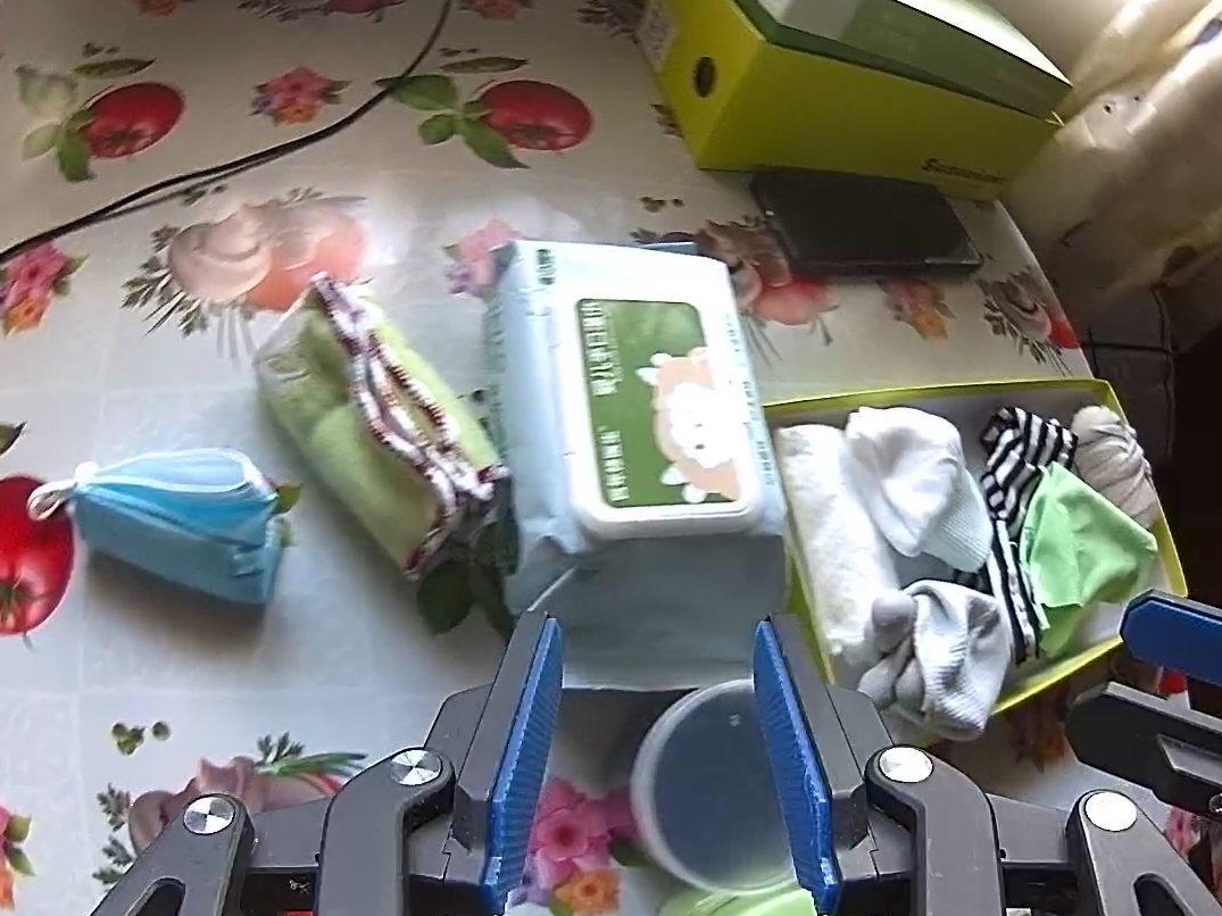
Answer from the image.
[request] To set a block down between the blue face mask and the wet wipes pack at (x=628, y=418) in the image, which side of the wet wipes pack should it go on, right or left?
A: left
B: right
[reply] A: left
[request] Suppose the blue face mask stays put and the wet wipes pack is blown away from it. Would the wet wipes pack drift to the right in the photo?
A: no
B: yes
[reply] B: yes
[request] The shallow yellow-rimmed box at (x=969, y=408) gets reached by a sideways scan starting at the image centre if the scan goes which way, right or left?
A: left
B: right
[reply] B: right
